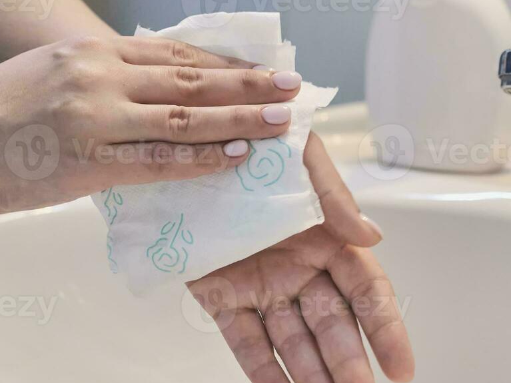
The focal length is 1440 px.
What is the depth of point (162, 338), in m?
0.898
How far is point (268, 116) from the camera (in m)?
0.692
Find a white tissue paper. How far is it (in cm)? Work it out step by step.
Position in the image: (224, 196)
Endpoints: (142, 294), (288, 44)
Size in the image = sqrt((288 - 142)^2 + (294 - 44)^2) = 290 px
True size: about 14.3 cm
Distance from the camera = focal length * true size / size in the image = 1440 * 14.3 / 290 = 71.0 cm
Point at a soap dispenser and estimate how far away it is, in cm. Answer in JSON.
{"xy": [440, 55], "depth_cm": 92.9}
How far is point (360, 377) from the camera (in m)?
0.704
